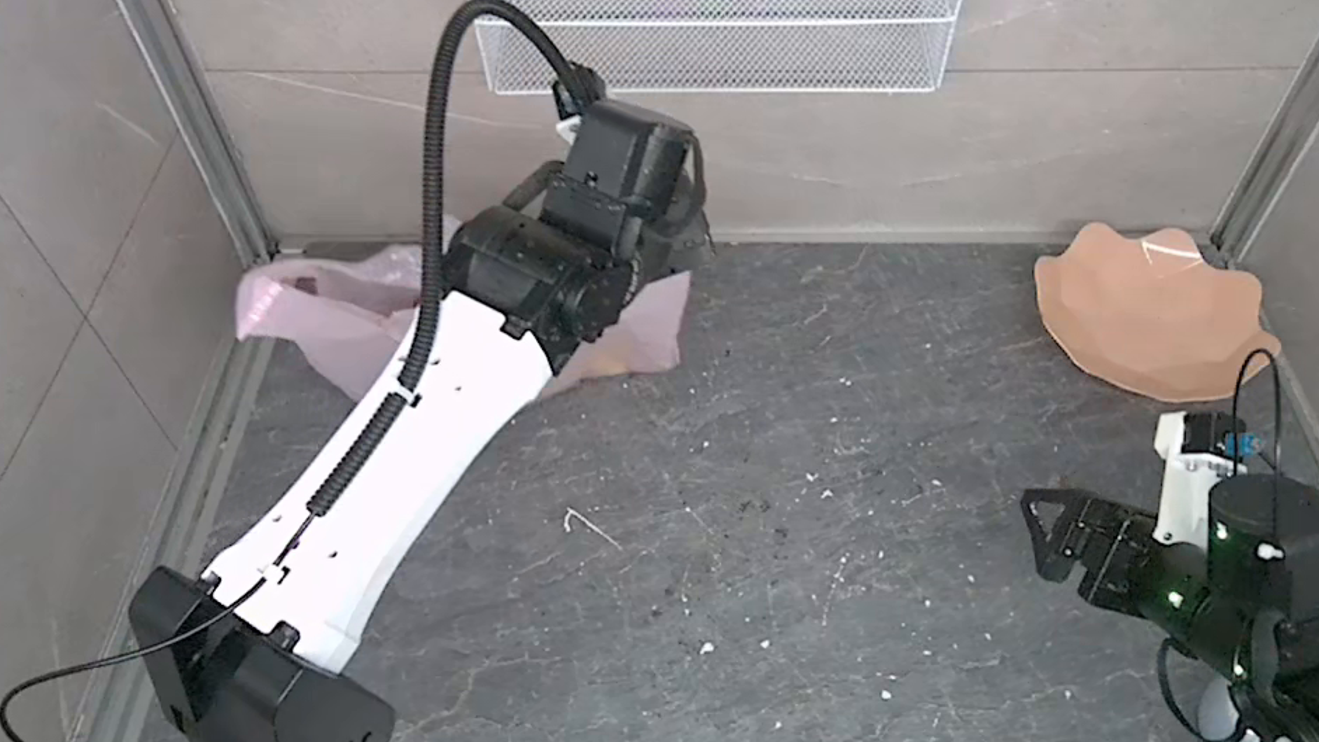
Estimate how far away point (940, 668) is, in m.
0.904
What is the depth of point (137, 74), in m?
1.035
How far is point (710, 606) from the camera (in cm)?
93.7
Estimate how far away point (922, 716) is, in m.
0.875
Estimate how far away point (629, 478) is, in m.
1.025
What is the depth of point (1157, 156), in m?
1.170
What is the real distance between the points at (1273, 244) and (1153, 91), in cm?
27.6
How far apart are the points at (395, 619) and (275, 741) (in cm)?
52.9
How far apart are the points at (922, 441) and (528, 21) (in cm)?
63.4
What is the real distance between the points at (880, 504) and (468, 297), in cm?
60.6
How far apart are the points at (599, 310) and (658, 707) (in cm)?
47.2
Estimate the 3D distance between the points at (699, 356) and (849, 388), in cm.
16.5
